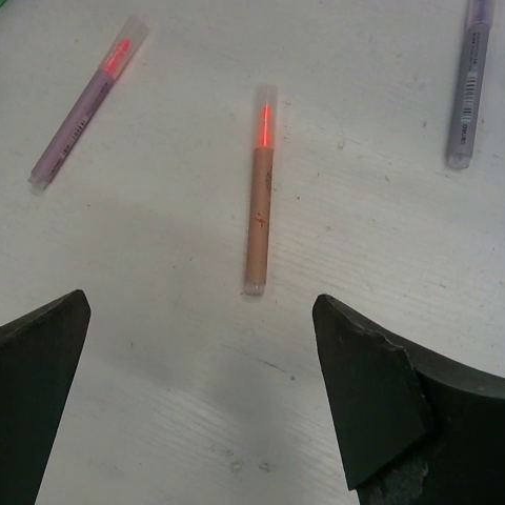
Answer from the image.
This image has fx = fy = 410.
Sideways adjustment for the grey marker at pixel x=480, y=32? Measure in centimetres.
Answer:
Should be 15.0 centimetres right.
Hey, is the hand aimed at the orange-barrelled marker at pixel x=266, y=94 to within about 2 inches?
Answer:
Yes
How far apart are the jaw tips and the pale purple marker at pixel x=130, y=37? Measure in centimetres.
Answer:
The gap is 19.7 centimetres.
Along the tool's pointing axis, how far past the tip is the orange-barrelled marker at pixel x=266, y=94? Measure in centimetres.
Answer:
About 14.6 centimetres.
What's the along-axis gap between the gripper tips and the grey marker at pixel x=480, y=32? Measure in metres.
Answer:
Looks like 0.157 metres.
